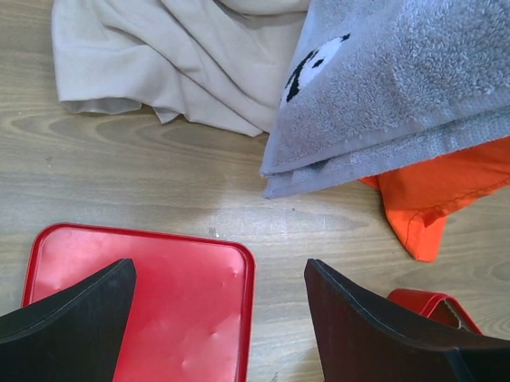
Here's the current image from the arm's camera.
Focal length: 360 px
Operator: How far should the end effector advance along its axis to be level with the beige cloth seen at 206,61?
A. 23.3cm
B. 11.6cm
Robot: A
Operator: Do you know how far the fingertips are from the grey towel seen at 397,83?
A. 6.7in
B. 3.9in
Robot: B
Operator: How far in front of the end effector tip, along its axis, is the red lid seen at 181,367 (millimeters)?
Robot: 20mm.
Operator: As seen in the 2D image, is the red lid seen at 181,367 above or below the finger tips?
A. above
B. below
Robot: B
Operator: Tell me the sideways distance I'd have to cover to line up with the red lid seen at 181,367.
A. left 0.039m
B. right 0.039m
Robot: A
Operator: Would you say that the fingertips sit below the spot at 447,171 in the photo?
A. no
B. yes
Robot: B
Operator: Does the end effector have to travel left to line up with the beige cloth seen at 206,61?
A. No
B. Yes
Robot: B
